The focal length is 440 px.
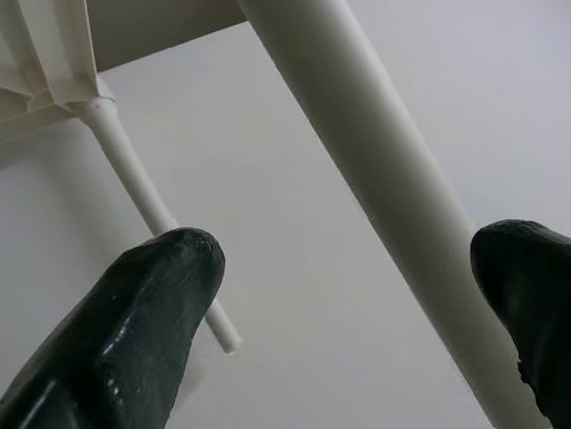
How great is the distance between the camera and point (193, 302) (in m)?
0.09

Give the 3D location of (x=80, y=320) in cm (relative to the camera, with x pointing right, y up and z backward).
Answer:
(-2.8, -1.5, -6.3)

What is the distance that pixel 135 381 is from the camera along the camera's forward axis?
65 millimetres

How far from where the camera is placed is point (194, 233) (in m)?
0.09

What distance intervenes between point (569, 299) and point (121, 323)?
0.224 feet

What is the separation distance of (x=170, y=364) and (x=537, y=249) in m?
0.07

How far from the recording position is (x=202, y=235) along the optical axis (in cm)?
9.5

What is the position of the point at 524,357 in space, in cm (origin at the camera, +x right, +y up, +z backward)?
(4.5, -2.7, -8.1)

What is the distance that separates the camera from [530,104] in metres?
0.84

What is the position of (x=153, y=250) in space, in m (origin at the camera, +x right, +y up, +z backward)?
(-0.023, -0.006, -0.078)

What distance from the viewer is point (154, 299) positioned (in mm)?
71

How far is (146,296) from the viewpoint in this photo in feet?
0.23

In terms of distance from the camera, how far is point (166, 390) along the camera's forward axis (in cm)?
7.6

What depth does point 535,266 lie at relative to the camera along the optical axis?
7.6cm
